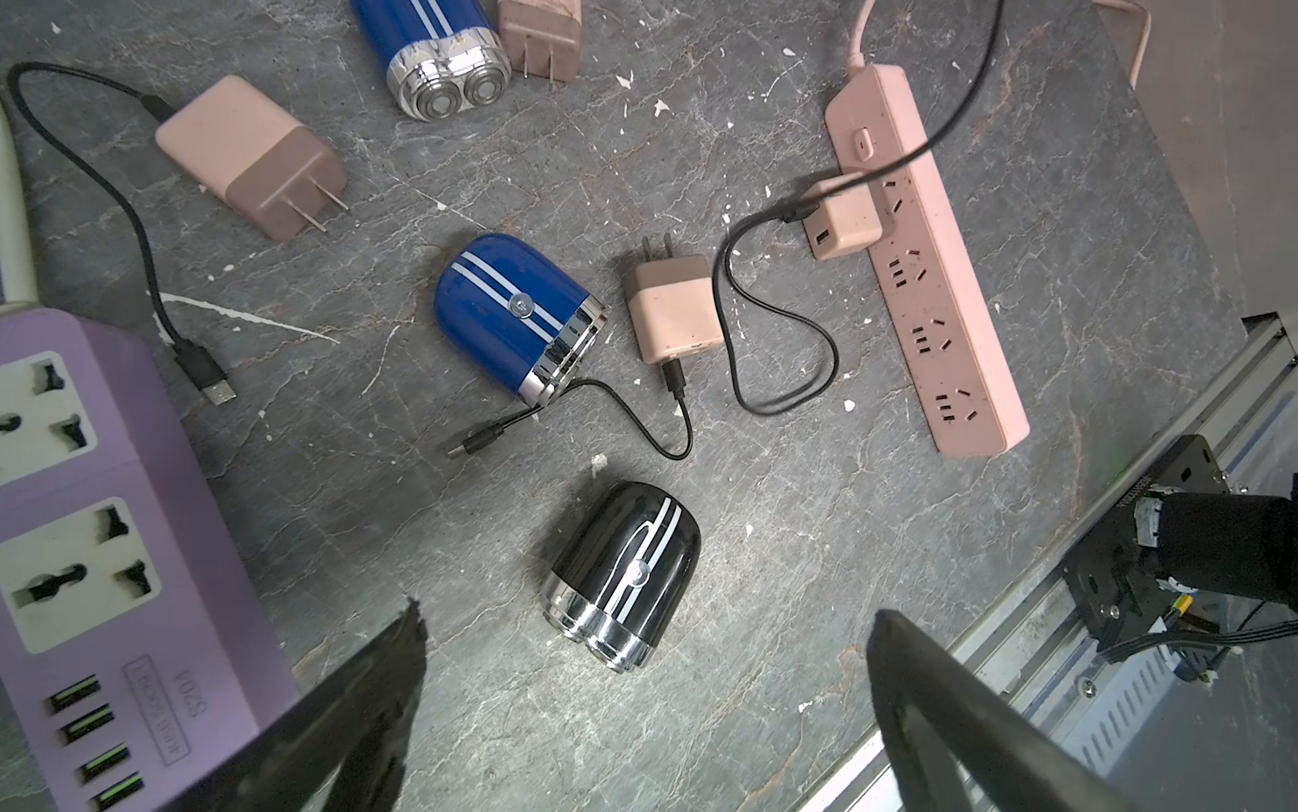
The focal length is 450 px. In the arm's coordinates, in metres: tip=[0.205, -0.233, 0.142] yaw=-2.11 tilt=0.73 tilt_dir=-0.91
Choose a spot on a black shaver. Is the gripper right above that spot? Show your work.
Black shaver: pixel (619, 576)
Going straight down, the gripper lands at: (572, 568)
Gap right in the image ≈ 0.019 m
Gap up in the image ≈ -0.004 m
Image right, in the arm's axes = (cos(yaw), sin(yaw)) = (cos(-2.11), sin(-2.11)) = (-0.513, -0.858)
Image up, in the arm's axes = (-sin(yaw), cos(yaw)) = (0.858, -0.513)
Move = gap right · image right + gap up · image up = 0.019 · (-0.513, -0.858) + (-0.004) · (0.858, -0.513) = (-0.013, -0.014) m
New position = tip + move = (0.205, -0.233) + (-0.013, -0.014) = (0.192, -0.247) m
Length of the move = √((-0.013)² + (-0.014)²) = 0.019 m
Lined up (within 0.02 m)? 0.019 < 0.02, so yes
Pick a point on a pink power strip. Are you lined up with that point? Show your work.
Pink power strip: pixel (921, 263)
Going straight down, the gripper lands at: (572, 568)
Gap right in the image ≈ 0.204 m
Gap up in the image ≈ 0.152 m
Image right, in the arm's axes = (cos(yaw), sin(yaw)) = (cos(-2.11), sin(-2.11)) = (-0.513, -0.858)
Image up, in the arm's axes = (-sin(yaw), cos(yaw)) = (0.858, -0.513)
Move = gap right · image right + gap up · image up = 0.204 · (-0.513, -0.858) + 0.152 · (0.858, -0.513) = (0.026, -0.253) m
New position = tip + move = (0.205, -0.233) + (0.026, -0.253) = (0.231, -0.486) m
Length of the move = √(0.026² + (-0.253)²) = 0.254 m
Lined up (within 0.02 m)? 0.254 ≥ 0.02, so no
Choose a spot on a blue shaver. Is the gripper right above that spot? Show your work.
Blue shaver: pixel (520, 317)
Going straight down, the gripper lands at: (572, 568)
Gap right in the image ≈ -0.025 m
Gap up in the image ≈ 0.097 m
Image right, in the arm's axes = (cos(yaw), sin(yaw)) = (cos(-2.11), sin(-2.11)) = (-0.513, -0.858)
Image up, in the arm's axes = (-sin(yaw), cos(yaw)) = (0.858, -0.513)
Move = gap right · image right + gap up · image up = -0.025 · (-0.513, -0.858) + 0.097 · (0.858, -0.513) = (0.096, -0.028) m
New position = tip + move = (0.205, -0.233) + (0.096, -0.028) = (0.301, -0.261) m
Length of the move = √(0.096² + (-0.028)²) = 0.100 m
Lined up (within 0.02 m)? 0.100 ≥ 0.02, so no
